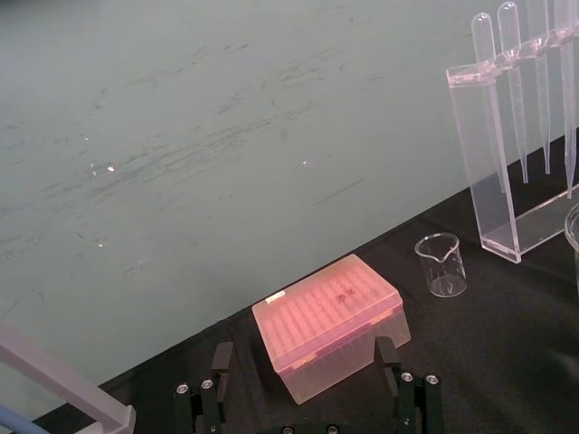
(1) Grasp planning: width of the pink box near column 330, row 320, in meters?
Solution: I'd say 0.117 m.
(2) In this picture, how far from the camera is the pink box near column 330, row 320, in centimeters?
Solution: Around 30.1 cm.
